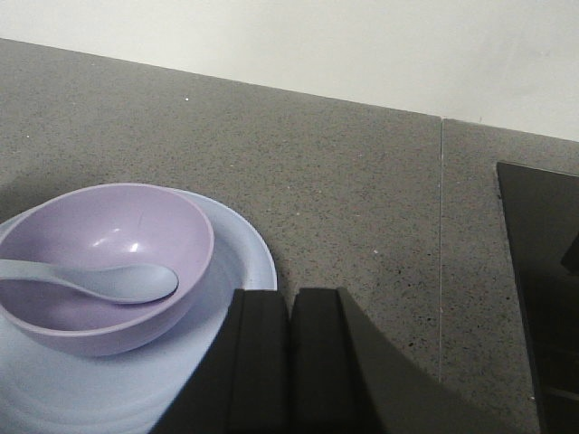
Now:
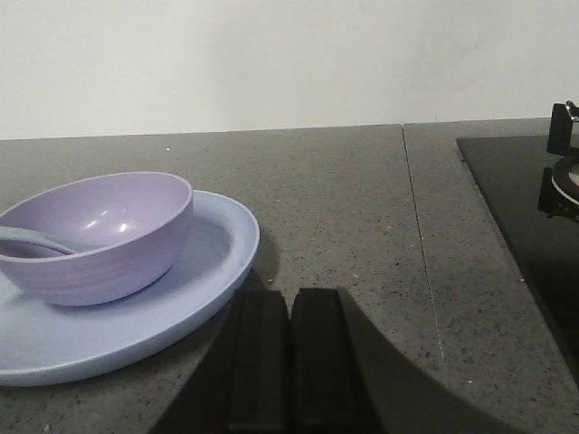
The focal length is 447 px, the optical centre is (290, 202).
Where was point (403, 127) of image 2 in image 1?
[442, 123]
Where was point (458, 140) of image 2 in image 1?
[499, 164]
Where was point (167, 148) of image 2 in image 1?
[186, 98]
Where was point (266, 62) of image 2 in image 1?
[310, 19]
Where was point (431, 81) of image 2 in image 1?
[487, 80]
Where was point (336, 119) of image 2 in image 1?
[373, 97]
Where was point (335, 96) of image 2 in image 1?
[377, 72]
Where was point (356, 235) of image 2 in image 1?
[374, 290]
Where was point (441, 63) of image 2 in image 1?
[504, 64]
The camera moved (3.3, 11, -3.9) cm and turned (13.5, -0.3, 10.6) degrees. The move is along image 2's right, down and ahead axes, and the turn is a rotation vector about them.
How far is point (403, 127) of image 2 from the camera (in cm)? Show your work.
Match in image 1: (442, 123)
Lens distortion: small
Without the rotation = (442, 123) rotated by (-13.5, 0.3, -10.6) degrees = (434, 202)
Disparity in y = 202 - 127 = 75 px
Pixels from centre = 202 - 202 = 0 px
Depth = (focal length × move down - pixels from centre × move ahead) / disparity = (447 × 11 - 0 × (-3.9)) / 75 = (4917 - 0) / 75 = 4917 / 75 = 65.6 cm
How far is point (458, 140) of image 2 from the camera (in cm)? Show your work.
Match in image 1: (499, 164)
Lens distortion: small
Without the rotation = (499, 164) rotated by (-13.5, 0.3, -10.6) degrees = (501, 231)
Disparity in y = 231 - 140 = 91 px
Pixels from centre = 231 - 202 = 29 px
Depth = (focal length × move down - pixels from centre × move ahead) / disparity = (447 × 11 - 29 × (-3.9)) / 91 = (4917 - (-113.1)) / 91 = 5030.1 / 91 = 55.3 cm
